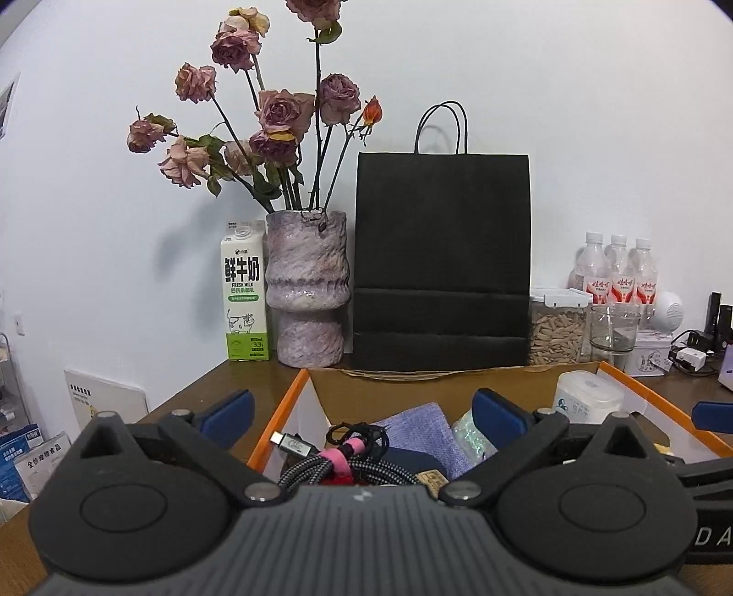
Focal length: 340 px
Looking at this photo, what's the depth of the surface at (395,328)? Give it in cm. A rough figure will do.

Around 49 centimeters.

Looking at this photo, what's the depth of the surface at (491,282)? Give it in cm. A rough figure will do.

Around 46 centimeters.

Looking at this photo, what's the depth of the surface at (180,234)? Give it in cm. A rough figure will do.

Around 64 centimeters.

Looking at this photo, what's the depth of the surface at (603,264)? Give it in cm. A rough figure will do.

Around 49 centimeters.

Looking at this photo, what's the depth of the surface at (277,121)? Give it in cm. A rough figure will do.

Around 37 centimeters.

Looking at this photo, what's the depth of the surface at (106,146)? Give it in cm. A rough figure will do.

Around 64 centimeters.

